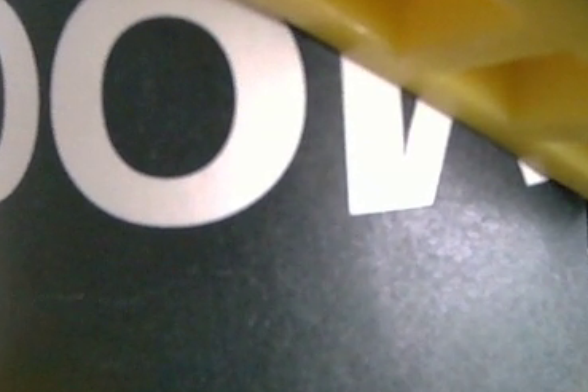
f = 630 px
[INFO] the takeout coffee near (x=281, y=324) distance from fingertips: 5 centimeters
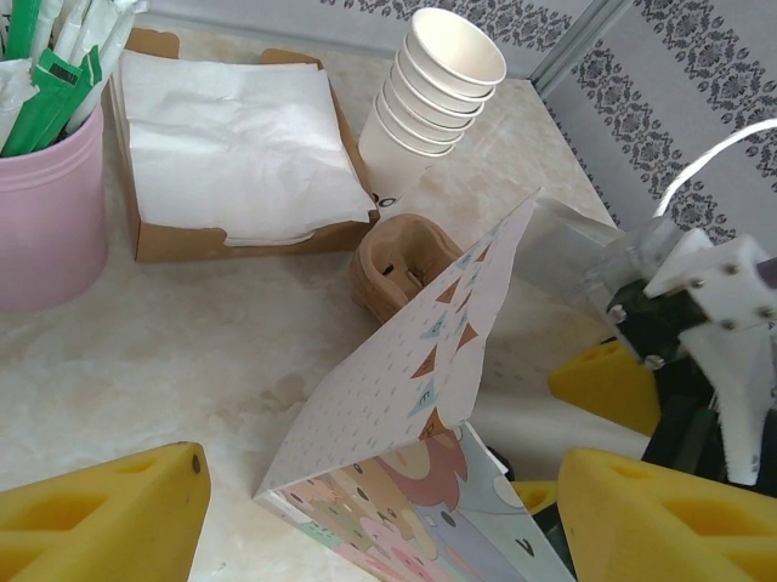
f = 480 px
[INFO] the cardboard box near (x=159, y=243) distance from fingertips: 33 centimeters
